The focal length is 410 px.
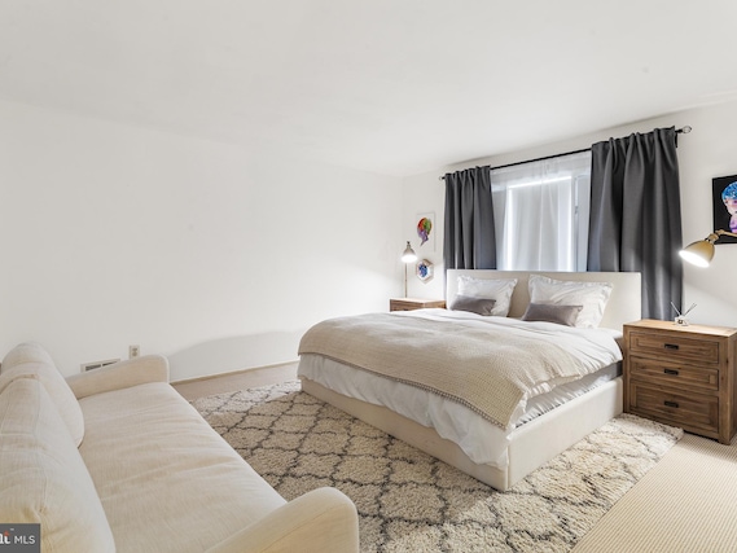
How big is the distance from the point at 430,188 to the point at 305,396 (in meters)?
3.24

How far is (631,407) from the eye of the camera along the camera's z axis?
299cm

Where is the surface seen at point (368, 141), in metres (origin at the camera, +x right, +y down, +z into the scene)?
(0.00, -1.36, 4.09)

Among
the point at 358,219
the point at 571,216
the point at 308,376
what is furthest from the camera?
the point at 358,219

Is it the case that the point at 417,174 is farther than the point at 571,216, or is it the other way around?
the point at 417,174

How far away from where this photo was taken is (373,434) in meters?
2.67

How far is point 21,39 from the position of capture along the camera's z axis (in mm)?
2218

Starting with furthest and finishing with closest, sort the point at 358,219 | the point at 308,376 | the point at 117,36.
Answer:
the point at 358,219 > the point at 308,376 > the point at 117,36

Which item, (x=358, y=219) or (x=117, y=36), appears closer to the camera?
(x=117, y=36)

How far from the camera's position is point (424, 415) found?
2.33 m

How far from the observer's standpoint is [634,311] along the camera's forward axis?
11.2 ft

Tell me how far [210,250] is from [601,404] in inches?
142

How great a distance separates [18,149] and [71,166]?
341 mm

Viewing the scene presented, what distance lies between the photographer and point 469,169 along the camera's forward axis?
4.81 m

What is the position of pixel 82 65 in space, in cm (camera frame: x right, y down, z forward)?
(-178, -131, 251)

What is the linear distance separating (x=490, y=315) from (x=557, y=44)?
2.41 metres

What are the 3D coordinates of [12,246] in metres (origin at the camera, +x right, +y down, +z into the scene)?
(-2.74, -0.23, 3.09)

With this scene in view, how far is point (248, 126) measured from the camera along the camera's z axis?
11.9 feet

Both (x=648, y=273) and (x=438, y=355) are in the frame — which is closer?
(x=438, y=355)

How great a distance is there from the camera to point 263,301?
4459 mm

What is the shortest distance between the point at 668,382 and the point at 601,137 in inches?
88.4

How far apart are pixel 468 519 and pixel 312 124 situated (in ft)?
10.4

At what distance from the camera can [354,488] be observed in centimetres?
206
